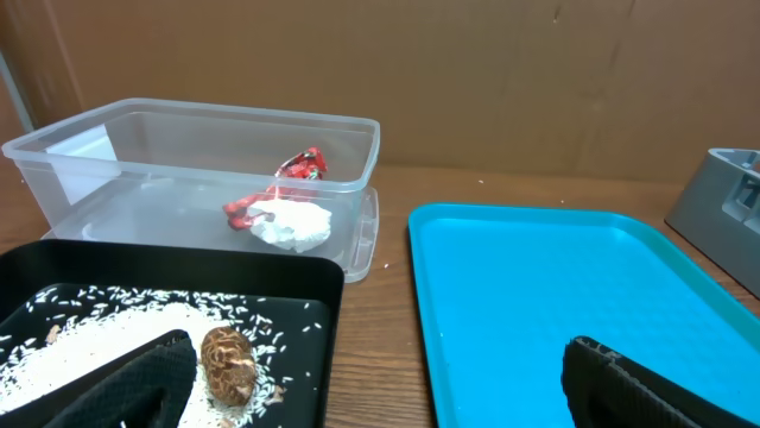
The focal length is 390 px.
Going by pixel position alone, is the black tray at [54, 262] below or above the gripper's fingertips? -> above
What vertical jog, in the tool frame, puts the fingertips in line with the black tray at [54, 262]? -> down by 10.5 cm
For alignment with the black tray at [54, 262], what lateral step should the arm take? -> left by 27.6 cm
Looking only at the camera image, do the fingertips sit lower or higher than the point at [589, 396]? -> higher
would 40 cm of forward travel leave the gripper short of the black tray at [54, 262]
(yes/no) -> no
